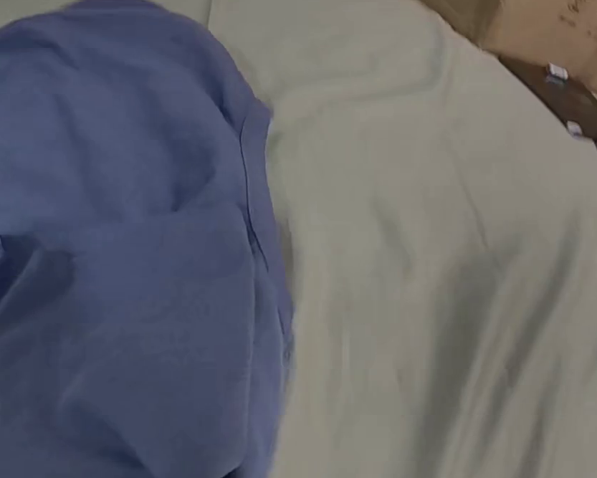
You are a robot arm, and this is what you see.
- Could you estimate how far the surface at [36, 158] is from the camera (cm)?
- About 22.8 centimeters.
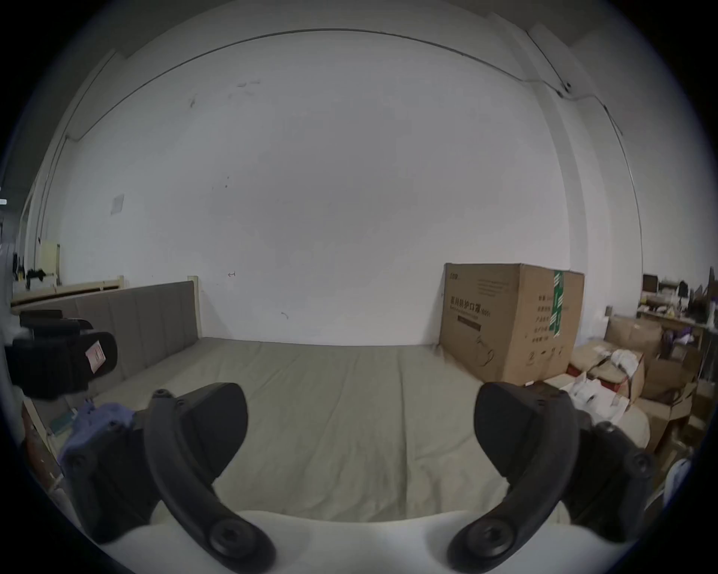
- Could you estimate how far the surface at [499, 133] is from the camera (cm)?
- About 108.5 centimeters.
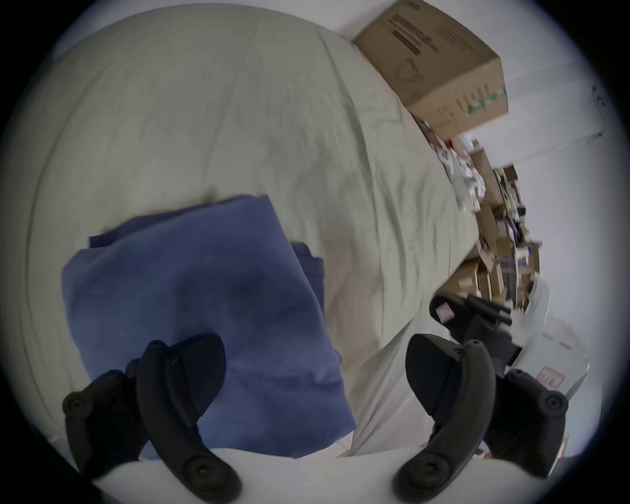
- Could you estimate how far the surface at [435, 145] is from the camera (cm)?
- About 59.7 centimeters.
